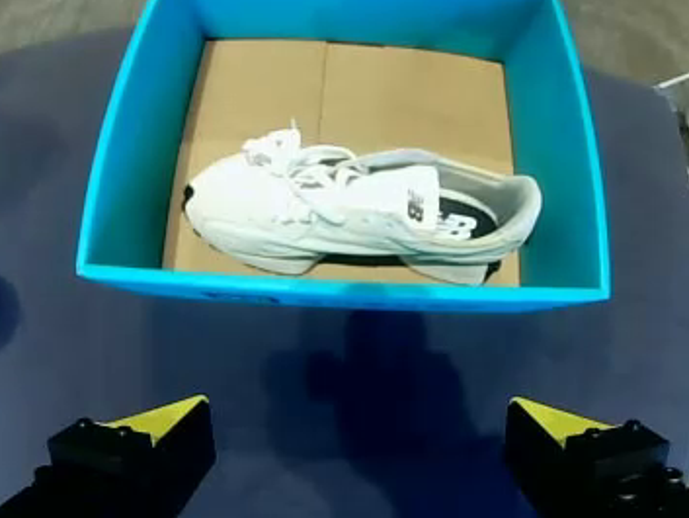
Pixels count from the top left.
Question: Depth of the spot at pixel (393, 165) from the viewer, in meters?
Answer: ~0.304 meters.

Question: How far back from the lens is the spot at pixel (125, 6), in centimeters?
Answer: ~129.2 centimeters.

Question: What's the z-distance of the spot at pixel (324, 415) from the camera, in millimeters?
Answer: ~361 millimeters.

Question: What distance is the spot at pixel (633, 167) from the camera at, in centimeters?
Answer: ~42.9 centimeters.

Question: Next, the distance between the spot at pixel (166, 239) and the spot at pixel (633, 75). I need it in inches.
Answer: ~77.9 inches.

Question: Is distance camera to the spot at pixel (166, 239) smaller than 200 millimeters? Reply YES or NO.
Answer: NO.

